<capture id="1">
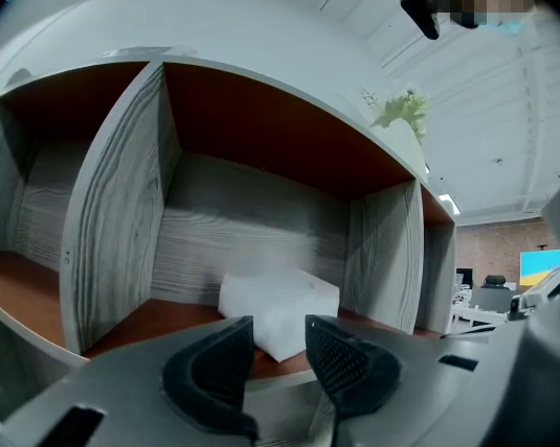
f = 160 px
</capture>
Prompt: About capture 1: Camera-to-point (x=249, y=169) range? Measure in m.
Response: Around 0.225 meters

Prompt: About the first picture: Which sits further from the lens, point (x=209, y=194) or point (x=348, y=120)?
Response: Point (x=209, y=194)

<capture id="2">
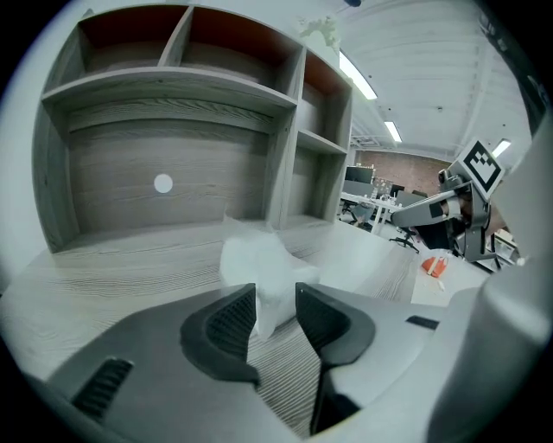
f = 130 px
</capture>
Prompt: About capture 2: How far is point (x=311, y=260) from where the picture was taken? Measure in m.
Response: Around 0.251 meters

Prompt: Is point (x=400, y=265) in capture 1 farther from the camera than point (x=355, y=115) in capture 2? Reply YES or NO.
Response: NO

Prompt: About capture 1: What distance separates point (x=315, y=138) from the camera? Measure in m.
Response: Around 0.155 meters

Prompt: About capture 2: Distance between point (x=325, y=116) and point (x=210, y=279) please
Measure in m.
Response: Around 0.669 meters

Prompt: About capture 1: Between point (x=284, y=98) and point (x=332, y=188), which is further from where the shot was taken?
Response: Point (x=332, y=188)

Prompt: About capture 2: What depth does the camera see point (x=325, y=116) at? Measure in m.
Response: Around 0.446 meters

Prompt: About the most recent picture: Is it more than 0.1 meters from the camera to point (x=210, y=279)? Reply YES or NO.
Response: YES

